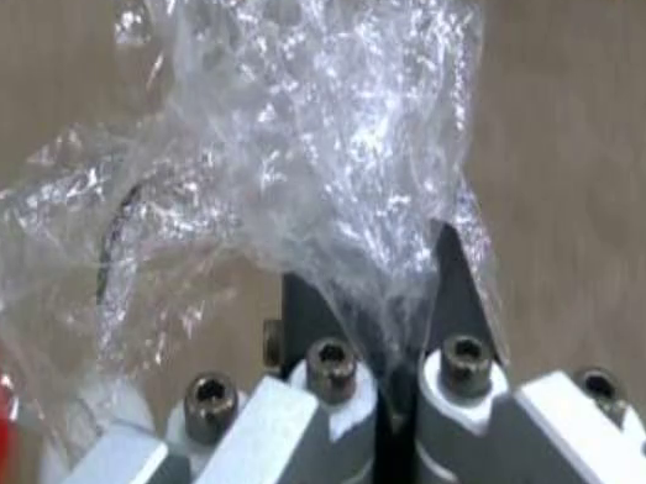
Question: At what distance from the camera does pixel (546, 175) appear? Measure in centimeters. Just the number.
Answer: 98.9

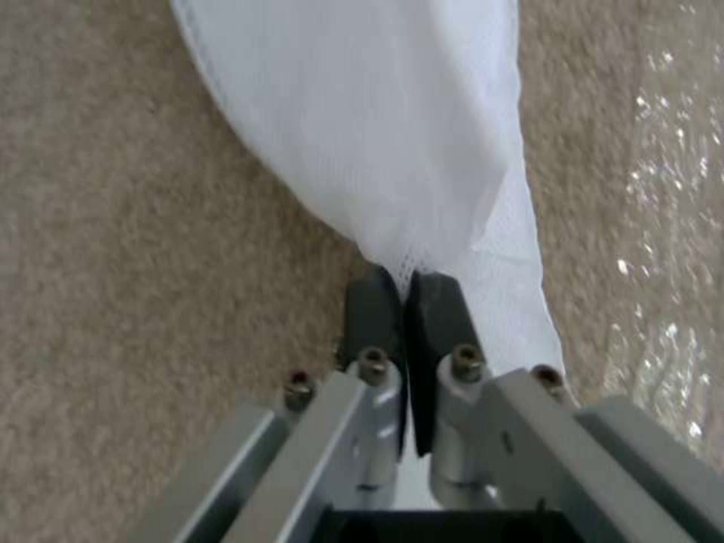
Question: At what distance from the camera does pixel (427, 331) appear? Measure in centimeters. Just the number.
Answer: 9.9

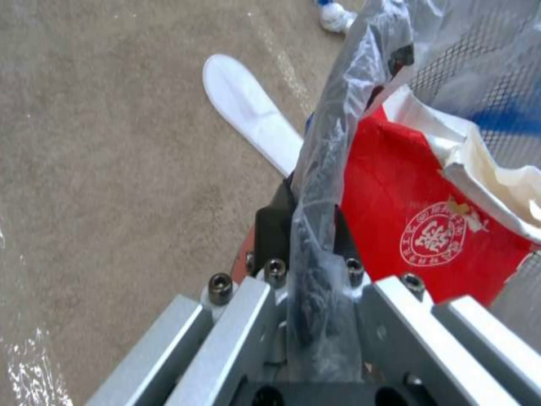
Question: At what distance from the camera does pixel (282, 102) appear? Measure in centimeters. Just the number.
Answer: 59.8

